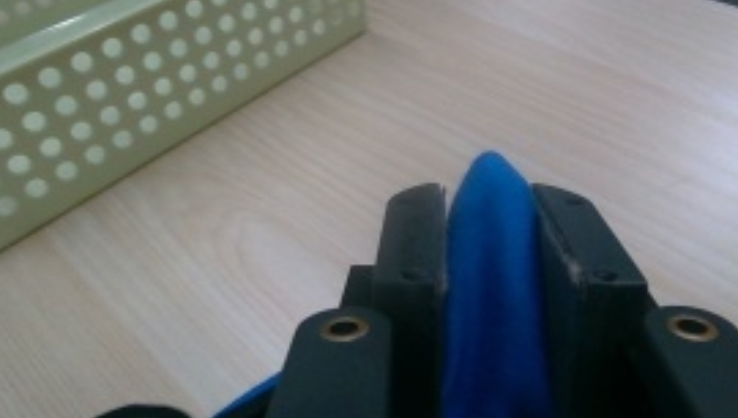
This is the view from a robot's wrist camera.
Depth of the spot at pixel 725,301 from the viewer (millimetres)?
roughly 229 mm
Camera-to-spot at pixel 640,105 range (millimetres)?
roughly 320 mm
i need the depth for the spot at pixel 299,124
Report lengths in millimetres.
roughly 344 mm
